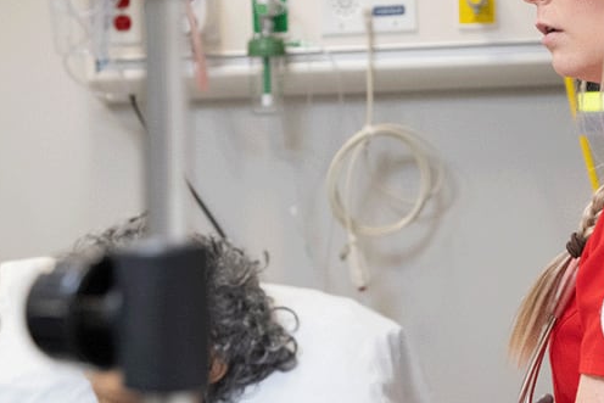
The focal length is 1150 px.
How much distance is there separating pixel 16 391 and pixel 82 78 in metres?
0.77

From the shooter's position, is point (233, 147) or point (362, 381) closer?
point (362, 381)

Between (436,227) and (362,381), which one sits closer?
(362,381)

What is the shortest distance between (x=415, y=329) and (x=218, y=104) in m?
0.68

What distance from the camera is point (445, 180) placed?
2563 millimetres

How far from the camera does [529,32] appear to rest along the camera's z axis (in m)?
2.37

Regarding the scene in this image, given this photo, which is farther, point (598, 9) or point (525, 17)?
point (525, 17)

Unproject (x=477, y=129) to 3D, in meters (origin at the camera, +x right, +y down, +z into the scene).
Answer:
(0.39, -0.16, 2.55)

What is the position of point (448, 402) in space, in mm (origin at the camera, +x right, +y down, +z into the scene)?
(333, 457, 2586)

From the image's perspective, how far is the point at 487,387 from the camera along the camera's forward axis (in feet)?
8.44

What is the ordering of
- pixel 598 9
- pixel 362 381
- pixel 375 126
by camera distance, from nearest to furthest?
pixel 598 9 < pixel 362 381 < pixel 375 126

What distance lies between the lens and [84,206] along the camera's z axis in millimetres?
2671

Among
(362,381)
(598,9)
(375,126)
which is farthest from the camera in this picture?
(375,126)

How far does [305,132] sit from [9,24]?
2.31 ft

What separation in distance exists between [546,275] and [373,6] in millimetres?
1335

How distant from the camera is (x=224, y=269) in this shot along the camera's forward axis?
7.10 feet

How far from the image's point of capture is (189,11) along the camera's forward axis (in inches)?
92.2

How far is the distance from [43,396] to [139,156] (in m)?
0.66

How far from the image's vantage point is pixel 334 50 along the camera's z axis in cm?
244

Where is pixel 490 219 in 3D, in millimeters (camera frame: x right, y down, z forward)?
(421, 40, 2556)

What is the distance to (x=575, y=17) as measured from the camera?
3.73 feet

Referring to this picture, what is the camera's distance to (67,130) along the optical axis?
2666mm

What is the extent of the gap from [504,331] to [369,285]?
0.32 meters
